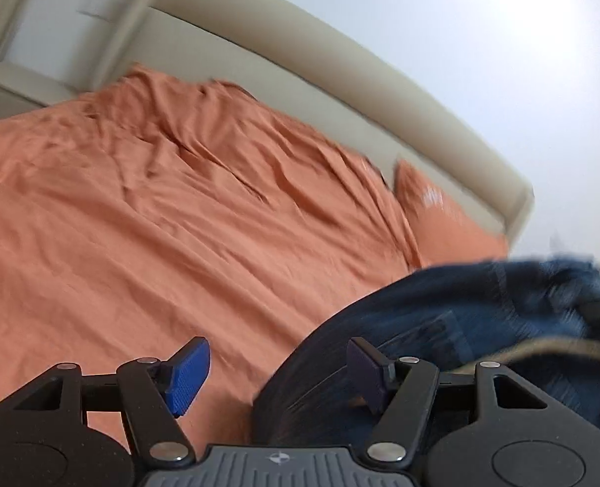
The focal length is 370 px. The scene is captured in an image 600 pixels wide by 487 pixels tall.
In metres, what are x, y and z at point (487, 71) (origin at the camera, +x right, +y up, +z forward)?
(0.851, 0.776, 1.375)

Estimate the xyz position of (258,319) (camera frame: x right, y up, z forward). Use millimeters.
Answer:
(-46, -86, 410)

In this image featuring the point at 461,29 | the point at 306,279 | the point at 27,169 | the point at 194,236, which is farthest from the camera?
the point at 461,29

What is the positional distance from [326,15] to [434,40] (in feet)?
1.535

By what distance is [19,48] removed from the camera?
1.025 metres

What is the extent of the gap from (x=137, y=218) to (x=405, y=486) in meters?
0.422

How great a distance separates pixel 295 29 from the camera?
3.827ft

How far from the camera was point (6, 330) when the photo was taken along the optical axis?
200mm

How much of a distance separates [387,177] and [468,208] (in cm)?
46.0

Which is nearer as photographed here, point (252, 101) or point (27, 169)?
point (27, 169)

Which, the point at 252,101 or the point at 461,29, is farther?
the point at 461,29

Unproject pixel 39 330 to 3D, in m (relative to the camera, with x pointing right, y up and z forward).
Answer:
(-0.196, -0.065, 0.222)

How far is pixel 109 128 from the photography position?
2.348 ft

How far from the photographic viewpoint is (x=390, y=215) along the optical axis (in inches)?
43.02

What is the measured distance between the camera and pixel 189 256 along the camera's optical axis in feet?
1.368

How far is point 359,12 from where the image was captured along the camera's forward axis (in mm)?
1227

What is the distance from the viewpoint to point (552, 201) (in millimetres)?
1716

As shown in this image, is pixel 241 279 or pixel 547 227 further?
pixel 547 227

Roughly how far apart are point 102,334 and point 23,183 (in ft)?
0.816

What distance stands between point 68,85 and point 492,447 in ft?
5.234

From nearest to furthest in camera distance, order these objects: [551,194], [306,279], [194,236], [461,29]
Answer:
[194,236], [306,279], [461,29], [551,194]

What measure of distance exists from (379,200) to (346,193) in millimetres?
120

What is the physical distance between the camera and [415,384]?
3.37 inches
